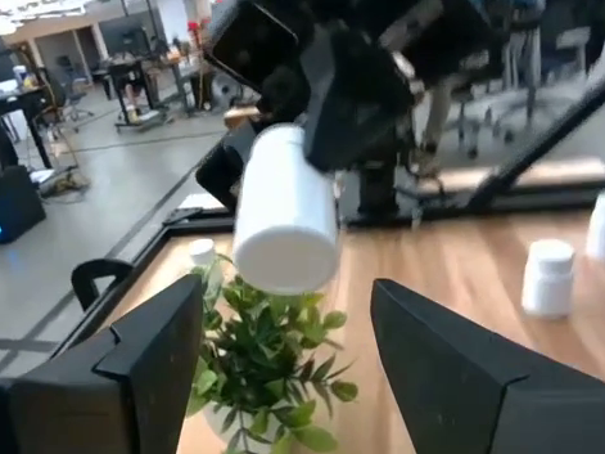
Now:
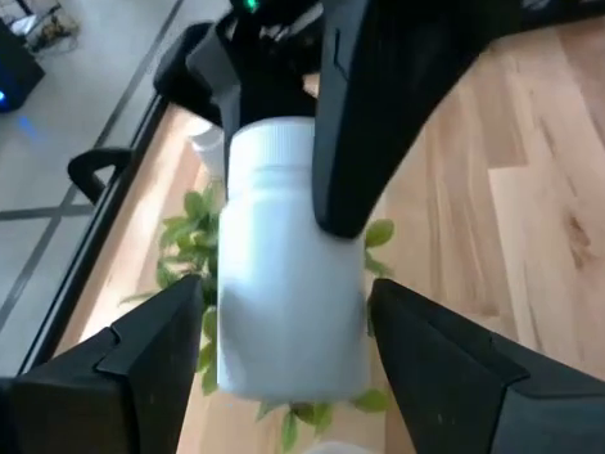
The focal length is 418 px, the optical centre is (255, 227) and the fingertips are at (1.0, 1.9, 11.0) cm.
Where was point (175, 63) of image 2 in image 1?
[216, 153]
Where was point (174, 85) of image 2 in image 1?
[210, 174]
